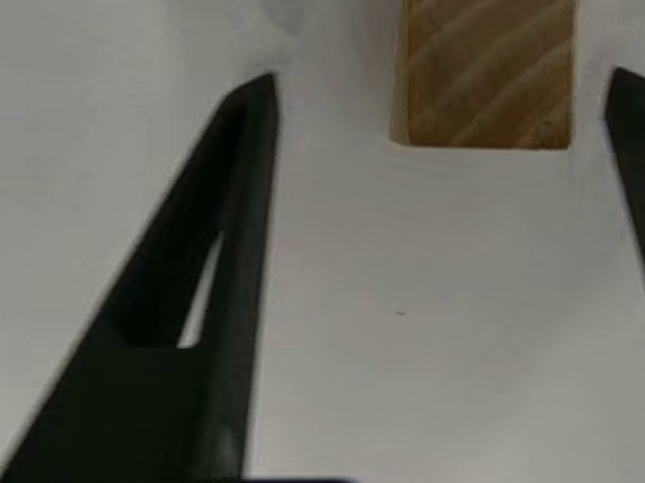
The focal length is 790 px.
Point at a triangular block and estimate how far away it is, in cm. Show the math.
Position in the image: (488, 28)
Edges: (398, 26), (573, 34)
Span in the image = sqrt((573 - 398)^2 + (34 - 26)^2) = 175 px
Physical span: about 2.5 cm
Depth = focal length * physical span / span in the image = 790 * 2.5 / 175 = 11.3 cm
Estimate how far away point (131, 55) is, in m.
0.13
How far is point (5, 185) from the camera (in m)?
0.16
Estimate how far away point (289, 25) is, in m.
0.13
